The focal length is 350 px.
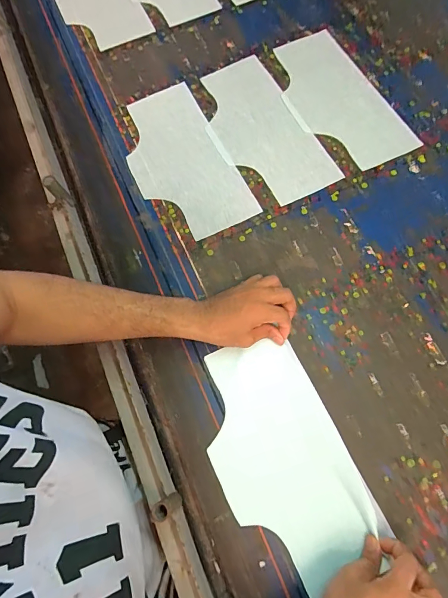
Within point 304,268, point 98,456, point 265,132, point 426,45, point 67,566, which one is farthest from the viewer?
point 426,45

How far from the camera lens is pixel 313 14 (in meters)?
0.74

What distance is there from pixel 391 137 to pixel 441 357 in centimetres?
39.1

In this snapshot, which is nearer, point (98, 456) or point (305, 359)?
point (98, 456)

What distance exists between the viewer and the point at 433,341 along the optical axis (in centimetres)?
50.6

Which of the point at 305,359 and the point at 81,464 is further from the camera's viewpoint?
the point at 305,359

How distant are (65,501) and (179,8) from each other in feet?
3.28

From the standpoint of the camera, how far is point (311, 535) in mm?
433

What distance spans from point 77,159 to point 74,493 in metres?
0.60

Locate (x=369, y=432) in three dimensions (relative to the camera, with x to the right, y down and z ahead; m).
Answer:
(0.193, 0.178, 0.471)

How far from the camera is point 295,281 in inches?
21.58

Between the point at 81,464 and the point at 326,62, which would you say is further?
the point at 326,62

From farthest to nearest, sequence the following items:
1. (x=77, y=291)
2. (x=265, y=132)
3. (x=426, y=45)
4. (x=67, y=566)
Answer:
(x=426, y=45) → (x=265, y=132) → (x=77, y=291) → (x=67, y=566)

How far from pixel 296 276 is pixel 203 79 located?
44.7cm

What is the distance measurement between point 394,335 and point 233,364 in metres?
0.24

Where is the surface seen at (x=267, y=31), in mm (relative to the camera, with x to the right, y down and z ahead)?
(89, -544, 723)

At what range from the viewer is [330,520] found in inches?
17.14

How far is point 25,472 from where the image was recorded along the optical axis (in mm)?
263

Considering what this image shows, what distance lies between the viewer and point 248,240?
1.889 feet

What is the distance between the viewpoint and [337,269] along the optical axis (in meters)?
0.55

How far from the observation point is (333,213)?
585 millimetres

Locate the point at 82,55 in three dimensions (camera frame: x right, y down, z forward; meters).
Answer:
(-0.289, -0.497, 0.724)

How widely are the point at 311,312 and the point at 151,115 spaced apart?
47.7 centimetres
